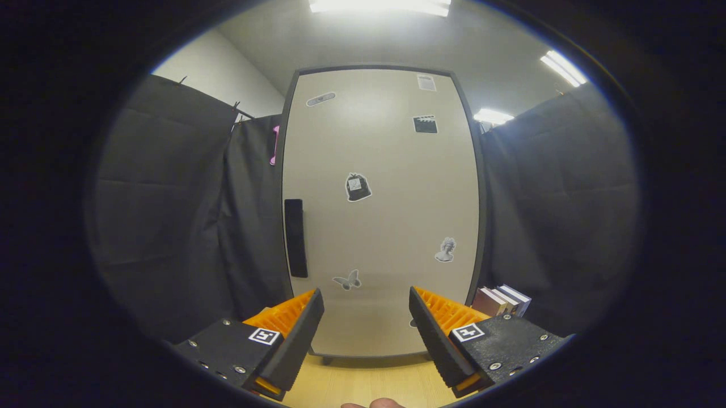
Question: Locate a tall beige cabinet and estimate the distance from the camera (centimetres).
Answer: column 385, row 215, 30.0 cm

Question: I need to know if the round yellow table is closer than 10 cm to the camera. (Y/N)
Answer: Can't see any round yellow table.

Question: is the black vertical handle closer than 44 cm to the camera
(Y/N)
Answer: Y.

